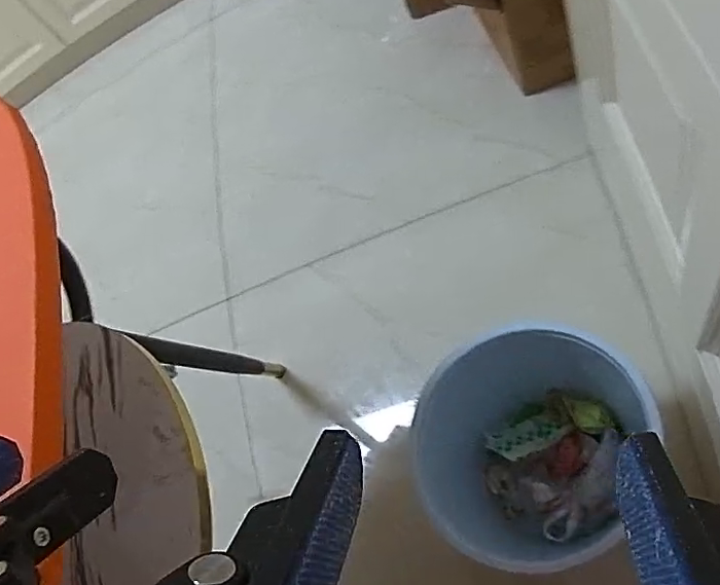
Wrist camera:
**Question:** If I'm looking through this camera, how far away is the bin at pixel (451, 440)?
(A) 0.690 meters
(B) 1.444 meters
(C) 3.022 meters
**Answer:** (A)

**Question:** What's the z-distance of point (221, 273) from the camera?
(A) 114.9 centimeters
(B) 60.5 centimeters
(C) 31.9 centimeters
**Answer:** (A)

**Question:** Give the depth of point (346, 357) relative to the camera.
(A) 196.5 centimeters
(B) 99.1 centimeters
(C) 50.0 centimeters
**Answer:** (B)

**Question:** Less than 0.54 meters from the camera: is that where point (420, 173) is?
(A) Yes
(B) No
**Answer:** (B)

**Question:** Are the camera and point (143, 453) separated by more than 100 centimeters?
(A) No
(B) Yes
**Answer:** (A)

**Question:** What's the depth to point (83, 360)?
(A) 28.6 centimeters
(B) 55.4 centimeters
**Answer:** (B)

